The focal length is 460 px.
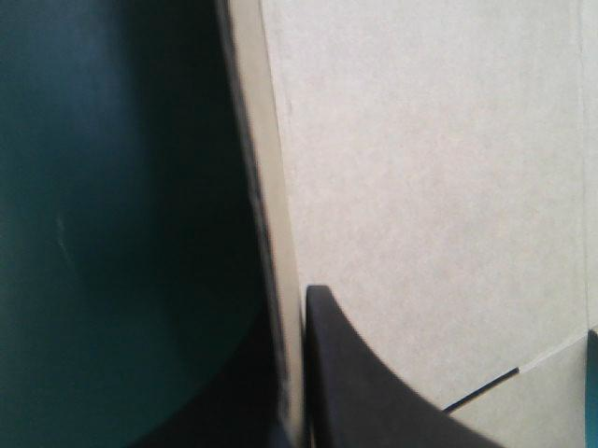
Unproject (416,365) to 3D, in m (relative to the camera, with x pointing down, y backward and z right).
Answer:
(0.078, -0.221, 0.057)

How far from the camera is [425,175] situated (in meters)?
0.21

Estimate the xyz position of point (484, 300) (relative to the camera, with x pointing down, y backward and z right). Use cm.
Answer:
(5.0, -23.2, 9.4)

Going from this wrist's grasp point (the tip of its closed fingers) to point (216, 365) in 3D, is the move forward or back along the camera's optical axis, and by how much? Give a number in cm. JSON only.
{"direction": "forward", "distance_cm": 4.4}

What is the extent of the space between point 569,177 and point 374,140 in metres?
0.12

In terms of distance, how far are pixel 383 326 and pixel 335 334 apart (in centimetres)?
12.9

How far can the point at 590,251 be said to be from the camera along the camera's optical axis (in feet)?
0.85

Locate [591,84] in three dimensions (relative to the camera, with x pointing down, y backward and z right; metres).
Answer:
(-0.061, -0.242, 0.154)

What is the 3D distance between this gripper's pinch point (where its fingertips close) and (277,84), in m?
0.10

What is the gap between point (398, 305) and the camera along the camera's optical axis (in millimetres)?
213

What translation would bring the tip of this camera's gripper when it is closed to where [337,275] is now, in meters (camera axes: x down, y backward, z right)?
(0.001, -0.079, 0.017)

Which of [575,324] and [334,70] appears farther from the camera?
[575,324]

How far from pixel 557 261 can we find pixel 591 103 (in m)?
0.09

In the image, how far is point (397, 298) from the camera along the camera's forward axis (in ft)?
0.70

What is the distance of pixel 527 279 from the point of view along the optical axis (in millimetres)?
242

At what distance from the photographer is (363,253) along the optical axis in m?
0.20

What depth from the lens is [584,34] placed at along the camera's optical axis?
23.6 cm

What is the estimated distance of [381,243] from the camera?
8.12 inches

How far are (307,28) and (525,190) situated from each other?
0.14 m

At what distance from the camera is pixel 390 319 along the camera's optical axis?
0.697ft

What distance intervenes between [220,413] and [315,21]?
15.4 cm

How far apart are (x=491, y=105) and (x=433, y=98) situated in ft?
0.11

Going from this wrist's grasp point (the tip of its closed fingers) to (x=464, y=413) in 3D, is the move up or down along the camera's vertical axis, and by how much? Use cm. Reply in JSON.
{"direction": "down", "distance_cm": 7.6}
